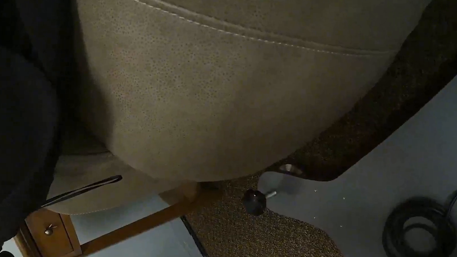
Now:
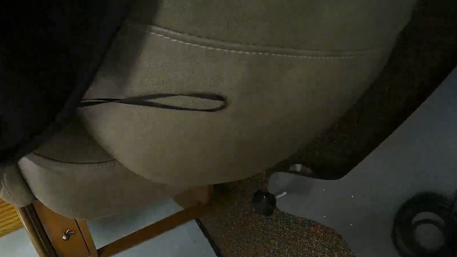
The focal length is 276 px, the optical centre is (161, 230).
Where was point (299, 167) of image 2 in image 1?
[289, 168]
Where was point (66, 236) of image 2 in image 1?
[48, 230]
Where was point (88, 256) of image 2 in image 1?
[71, 252]
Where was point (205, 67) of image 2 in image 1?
[219, 52]
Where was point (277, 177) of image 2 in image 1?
[267, 177]
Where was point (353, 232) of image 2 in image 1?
[342, 234]
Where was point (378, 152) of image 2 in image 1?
[373, 155]
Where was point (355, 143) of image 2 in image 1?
[347, 145]
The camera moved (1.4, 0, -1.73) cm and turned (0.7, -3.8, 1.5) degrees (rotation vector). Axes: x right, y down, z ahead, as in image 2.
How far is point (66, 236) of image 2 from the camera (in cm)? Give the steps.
Same point in image 1: (48, 230)
Lens distortion: small
Corrected for the turn = (48, 230) rotated by (-0.7, 3.8, -1.5) degrees = (69, 236)
Disparity in x = 69 - 66 = 3 px, too small to triangulate
Depth: about 66.7 cm
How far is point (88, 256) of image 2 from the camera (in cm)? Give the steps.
Same point in image 1: (71, 252)
Lens distortion: small
Corrected for the turn = (71, 252) rotated by (-0.7, 3.8, -1.5) degrees = (91, 257)
Disparity in x = 91 - 88 = 3 px, too small to triangulate
Depth: about 75.5 cm
